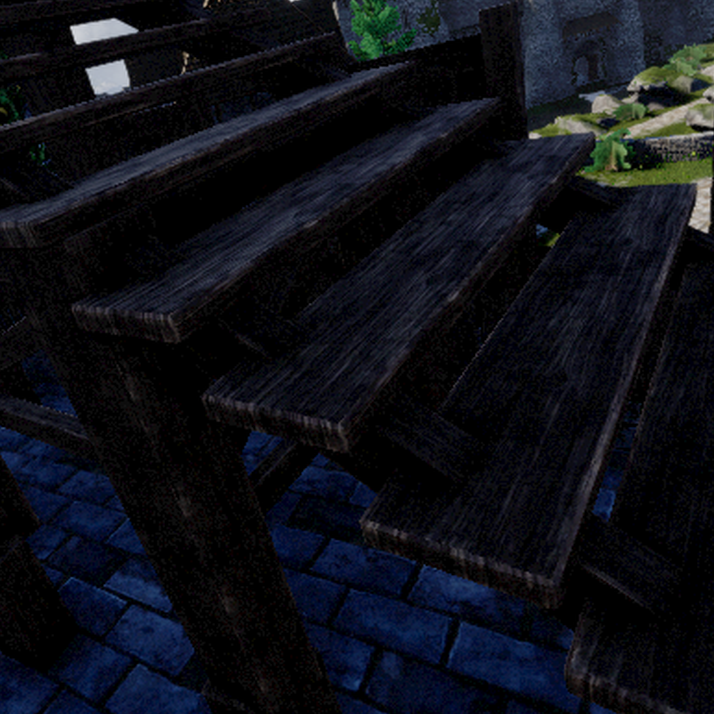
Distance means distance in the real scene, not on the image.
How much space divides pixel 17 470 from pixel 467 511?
531cm

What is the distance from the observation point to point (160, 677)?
127 inches

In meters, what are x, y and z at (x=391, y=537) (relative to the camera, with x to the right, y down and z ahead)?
(0.05, 0.31, 1.06)

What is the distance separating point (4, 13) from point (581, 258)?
2.13 metres

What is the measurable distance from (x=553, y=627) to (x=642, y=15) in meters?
76.6

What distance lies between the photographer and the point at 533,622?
10.3 feet

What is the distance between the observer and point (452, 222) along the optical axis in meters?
1.69

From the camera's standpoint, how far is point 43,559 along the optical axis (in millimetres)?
4176

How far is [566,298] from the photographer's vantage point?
1.63 meters

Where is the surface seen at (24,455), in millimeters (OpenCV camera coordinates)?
(-3135, 909, 5376)

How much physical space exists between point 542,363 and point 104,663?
3.18 meters

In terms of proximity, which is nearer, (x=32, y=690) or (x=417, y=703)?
(x=417, y=703)

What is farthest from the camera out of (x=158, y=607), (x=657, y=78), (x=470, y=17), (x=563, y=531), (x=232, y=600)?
(x=470, y=17)

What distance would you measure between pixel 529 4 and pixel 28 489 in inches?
2709

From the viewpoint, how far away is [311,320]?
1.33 metres

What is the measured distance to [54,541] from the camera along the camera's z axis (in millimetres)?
4285

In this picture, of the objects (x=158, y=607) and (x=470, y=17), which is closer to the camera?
(x=158, y=607)

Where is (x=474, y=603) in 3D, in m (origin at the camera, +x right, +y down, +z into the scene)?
(0.60, 1.28, 3.28)

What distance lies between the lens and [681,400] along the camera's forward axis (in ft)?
4.90

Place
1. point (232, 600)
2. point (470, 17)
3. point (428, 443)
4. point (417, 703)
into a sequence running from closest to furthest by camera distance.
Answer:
point (428, 443), point (232, 600), point (417, 703), point (470, 17)

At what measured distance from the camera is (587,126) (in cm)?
3496

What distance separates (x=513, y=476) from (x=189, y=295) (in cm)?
69

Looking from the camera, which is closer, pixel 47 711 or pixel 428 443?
pixel 428 443
